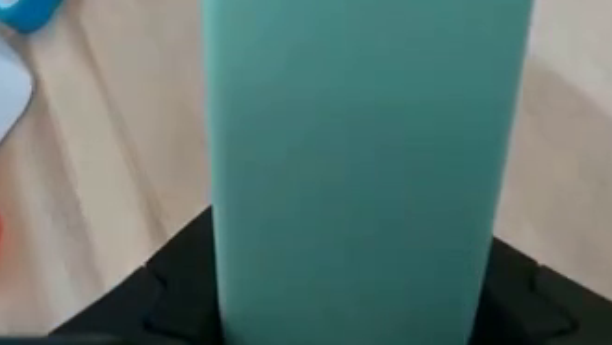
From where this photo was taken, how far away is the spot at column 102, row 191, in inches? 13.7 in
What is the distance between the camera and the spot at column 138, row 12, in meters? 0.388 m
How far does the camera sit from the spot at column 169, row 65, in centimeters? 35.4 cm
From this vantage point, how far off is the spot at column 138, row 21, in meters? 0.384 m
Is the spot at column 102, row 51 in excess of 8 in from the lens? Yes
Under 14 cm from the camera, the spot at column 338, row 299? Yes
